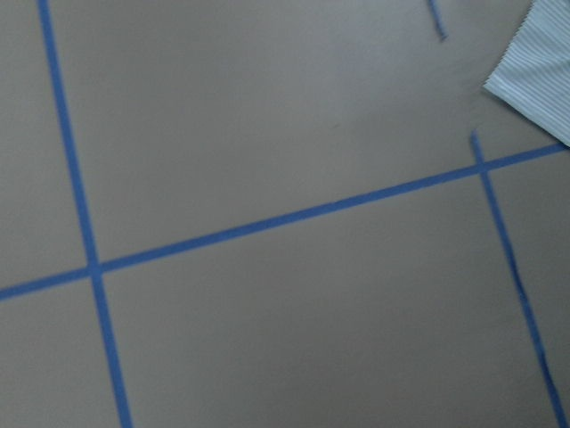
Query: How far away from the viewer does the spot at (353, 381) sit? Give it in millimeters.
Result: roughly 395 mm
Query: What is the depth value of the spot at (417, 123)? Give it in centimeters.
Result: roughly 44.1 cm
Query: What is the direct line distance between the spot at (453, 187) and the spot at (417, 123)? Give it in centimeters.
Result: roughly 7.8 cm
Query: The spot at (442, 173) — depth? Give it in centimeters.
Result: roughly 43.7 cm
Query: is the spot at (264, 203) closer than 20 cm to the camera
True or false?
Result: false
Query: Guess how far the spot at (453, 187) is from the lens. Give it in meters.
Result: roughly 0.436 m
